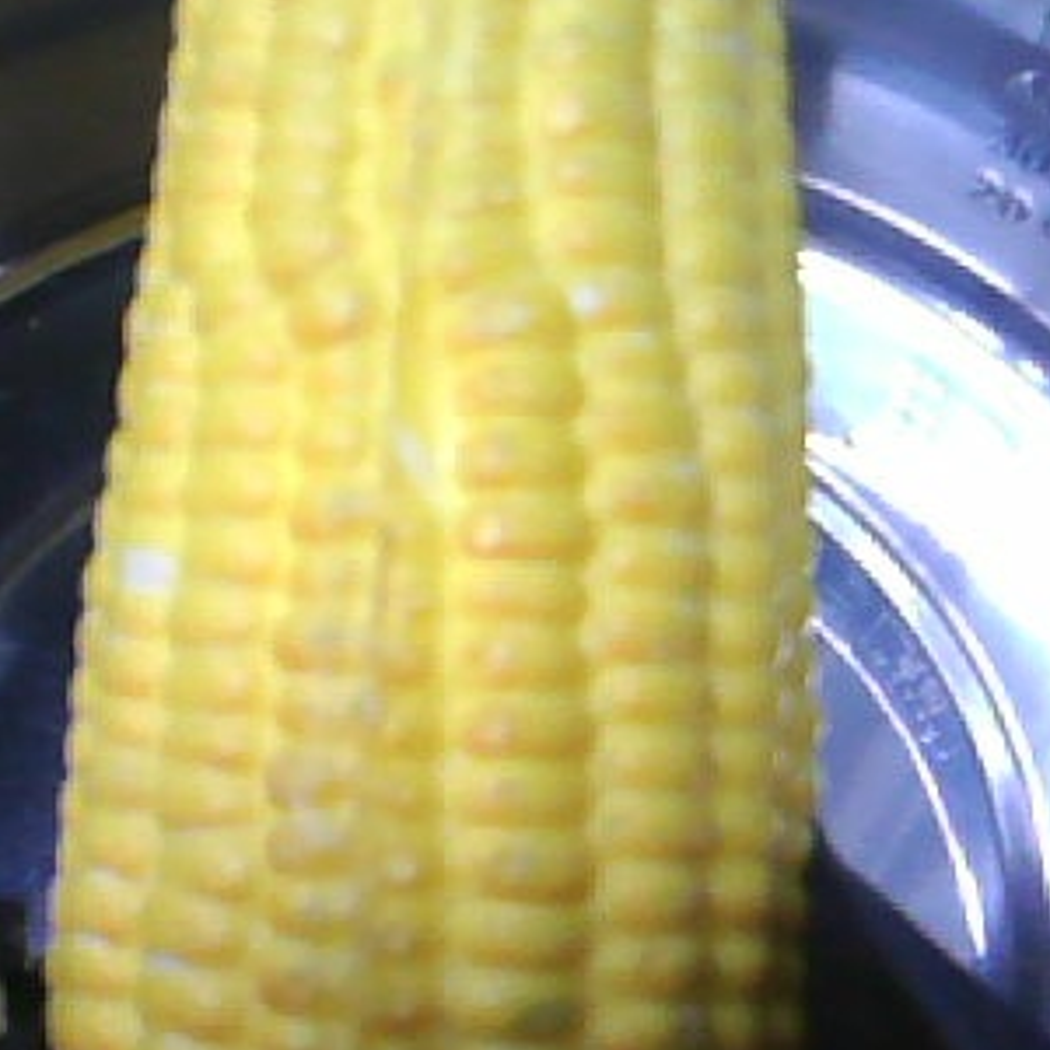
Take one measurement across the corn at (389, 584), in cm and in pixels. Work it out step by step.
True size ≈ 4.2 cm
Opposite edges: (89, 584), (810, 584)
Size in the image = 810 - 89 = 721 px
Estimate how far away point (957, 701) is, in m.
0.19
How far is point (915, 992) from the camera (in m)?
0.09
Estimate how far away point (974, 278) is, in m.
0.19
